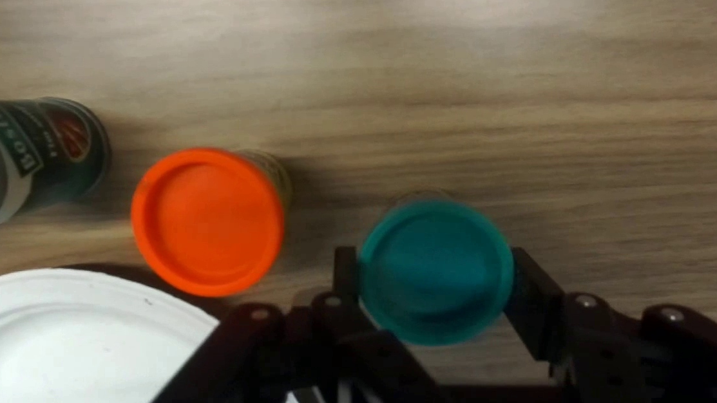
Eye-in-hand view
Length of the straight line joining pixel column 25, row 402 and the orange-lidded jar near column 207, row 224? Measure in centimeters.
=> 18.0
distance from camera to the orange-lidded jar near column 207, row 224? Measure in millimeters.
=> 158
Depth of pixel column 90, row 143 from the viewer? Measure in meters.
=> 0.196
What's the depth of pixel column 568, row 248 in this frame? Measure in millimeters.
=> 206
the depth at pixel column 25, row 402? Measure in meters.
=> 0.243
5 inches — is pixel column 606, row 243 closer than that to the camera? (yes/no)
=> No.
